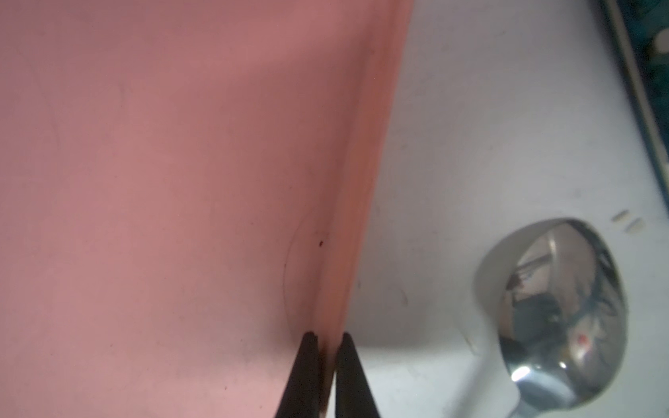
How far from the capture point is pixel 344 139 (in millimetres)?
87

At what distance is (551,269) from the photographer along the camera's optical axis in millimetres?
96

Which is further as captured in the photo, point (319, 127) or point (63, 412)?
point (63, 412)

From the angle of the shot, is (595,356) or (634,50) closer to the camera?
(634,50)

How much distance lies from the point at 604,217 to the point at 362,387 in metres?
0.093

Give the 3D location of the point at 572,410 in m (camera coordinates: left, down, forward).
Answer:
(-0.088, 0.069, 0.106)

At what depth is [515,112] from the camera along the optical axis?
3.38 inches

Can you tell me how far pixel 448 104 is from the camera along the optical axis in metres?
0.086

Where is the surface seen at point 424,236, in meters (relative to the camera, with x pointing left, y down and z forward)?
(-0.031, 0.009, 0.095)

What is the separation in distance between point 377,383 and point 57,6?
6.49 inches

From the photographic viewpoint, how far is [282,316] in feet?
0.332

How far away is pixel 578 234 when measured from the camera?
9.3cm

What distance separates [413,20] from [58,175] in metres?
0.129

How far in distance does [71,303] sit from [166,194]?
5.8 cm

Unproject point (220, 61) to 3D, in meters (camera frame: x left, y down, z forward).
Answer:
(0.037, -0.044, 0.083)

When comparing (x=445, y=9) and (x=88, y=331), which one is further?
(x=88, y=331)

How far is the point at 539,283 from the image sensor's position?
9.7 cm

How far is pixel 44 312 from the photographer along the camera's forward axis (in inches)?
3.99

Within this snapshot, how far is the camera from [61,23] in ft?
0.264

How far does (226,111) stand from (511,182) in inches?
3.79

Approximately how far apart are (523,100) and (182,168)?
0.373ft
